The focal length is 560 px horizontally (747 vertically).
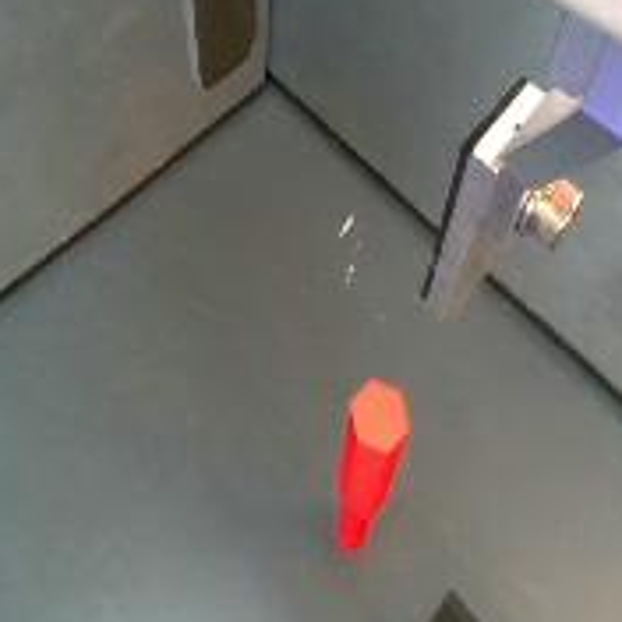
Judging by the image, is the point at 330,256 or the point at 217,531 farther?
the point at 330,256

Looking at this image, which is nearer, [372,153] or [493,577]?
[493,577]

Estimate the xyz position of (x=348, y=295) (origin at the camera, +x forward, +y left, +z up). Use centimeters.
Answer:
(35.1, -2.3, 0.8)

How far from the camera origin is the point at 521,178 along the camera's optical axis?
0.355ft

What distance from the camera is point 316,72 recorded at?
40.8 cm

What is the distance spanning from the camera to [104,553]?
277 mm

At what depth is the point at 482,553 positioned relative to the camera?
287 millimetres

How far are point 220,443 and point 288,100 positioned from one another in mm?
217

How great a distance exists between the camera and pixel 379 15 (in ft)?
1.22

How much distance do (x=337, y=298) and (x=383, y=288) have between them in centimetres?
3.0

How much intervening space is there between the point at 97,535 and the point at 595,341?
0.937 ft

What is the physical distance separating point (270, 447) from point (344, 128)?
0.19 m

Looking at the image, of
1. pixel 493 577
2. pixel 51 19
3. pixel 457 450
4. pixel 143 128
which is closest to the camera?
pixel 493 577

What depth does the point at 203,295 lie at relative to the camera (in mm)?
346

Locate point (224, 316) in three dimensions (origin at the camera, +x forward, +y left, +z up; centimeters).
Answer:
(34.0, 5.3, -0.2)

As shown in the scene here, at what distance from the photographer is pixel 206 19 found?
129 mm

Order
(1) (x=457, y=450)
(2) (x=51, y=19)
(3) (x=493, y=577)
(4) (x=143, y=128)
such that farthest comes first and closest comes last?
1. (4) (x=143, y=128)
2. (2) (x=51, y=19)
3. (1) (x=457, y=450)
4. (3) (x=493, y=577)

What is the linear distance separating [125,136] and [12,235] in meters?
0.09

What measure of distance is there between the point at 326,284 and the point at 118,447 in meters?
0.14

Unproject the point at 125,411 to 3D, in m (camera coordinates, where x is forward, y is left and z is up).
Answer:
(0.310, 0.104, -0.042)

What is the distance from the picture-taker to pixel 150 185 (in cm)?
38.4

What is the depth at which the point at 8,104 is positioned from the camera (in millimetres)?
325

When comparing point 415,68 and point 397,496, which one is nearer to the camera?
point 397,496
